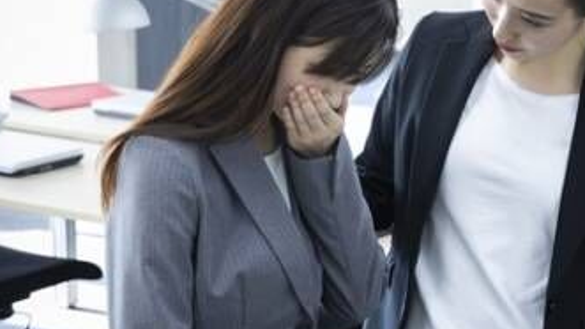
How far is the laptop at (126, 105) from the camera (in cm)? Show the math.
Edges: (91, 105), (148, 105)
Real size ≈ 17.9 cm
Size in the image = 148 − 91 = 57 px
Focal length ≈ 1640 px
Distance from the camera = focal length × real size / size in the image = 1640 × 17.9 / 57 = 515.0 cm
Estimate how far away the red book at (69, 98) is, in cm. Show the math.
Edges: (12, 100), (116, 90)
Real size ≈ 33.8 cm
Size in the image = √((116 − 12)² + (100 − 90)²) = 104 px
Distance from the camera = focal length × real size / size in the image = 1640 × 33.8 / 104 = 533.0 cm
